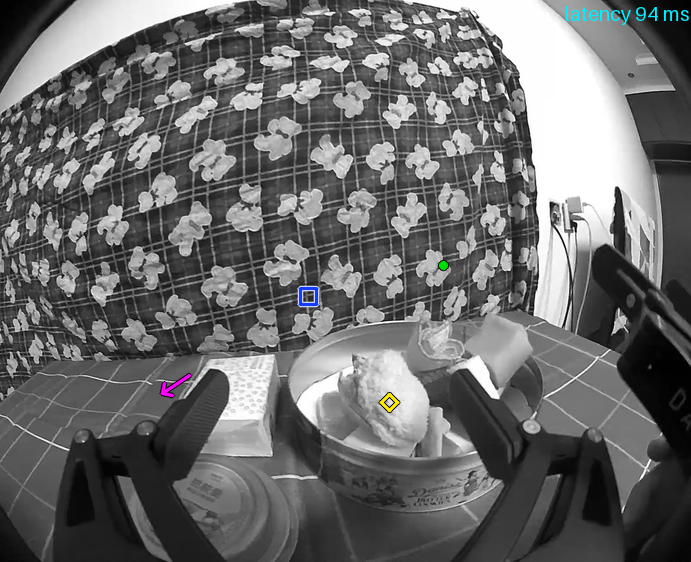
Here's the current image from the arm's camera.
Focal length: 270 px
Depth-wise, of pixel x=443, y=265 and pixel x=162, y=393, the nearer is pixel x=162, y=393.
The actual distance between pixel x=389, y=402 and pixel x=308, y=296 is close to 12.1 inches.
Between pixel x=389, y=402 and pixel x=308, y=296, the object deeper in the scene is pixel x=308, y=296.
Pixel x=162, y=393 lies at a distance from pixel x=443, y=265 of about 21.5 inches.
